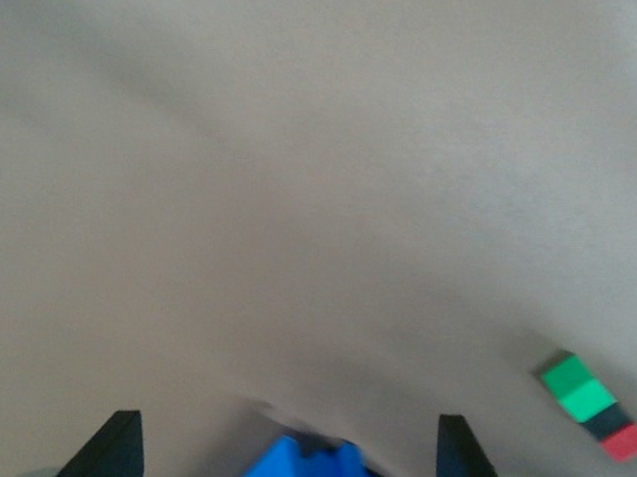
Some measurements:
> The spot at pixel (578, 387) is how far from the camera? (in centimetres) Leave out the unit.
40.9
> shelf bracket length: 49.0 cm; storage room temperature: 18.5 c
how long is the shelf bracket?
The shelf bracket is 49.0 cm long.
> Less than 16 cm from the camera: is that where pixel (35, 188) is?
Nope.
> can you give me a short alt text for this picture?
A wrist camera view of a pale surface with a few brightly colored objects near the bottom edge.
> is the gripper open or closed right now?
it looks open
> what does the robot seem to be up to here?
picking up small colored objects
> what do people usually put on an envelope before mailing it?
a postage stamp
